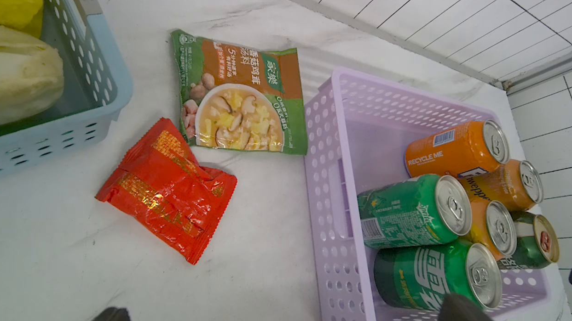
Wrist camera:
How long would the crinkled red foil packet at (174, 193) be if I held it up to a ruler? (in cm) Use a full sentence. The actual length of the crinkled red foil packet at (174, 193) is close to 9.8 cm.
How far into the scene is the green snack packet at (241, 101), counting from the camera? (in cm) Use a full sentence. The green snack packet at (241, 101) appears at a camera distance of 33.5 cm.
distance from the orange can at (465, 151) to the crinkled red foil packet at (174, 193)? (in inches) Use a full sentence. Measured in 3D, the distance from the orange can at (465, 151) to the crinkled red foil packet at (174, 193) is 13.5 in.
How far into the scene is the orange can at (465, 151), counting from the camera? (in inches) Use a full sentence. The distance between the lens and the orange can at (465, 151) is 14.9 in.
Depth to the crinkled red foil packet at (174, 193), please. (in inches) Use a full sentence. The crinkled red foil packet at (174, 193) has a depth from the camera of 10.3 in.
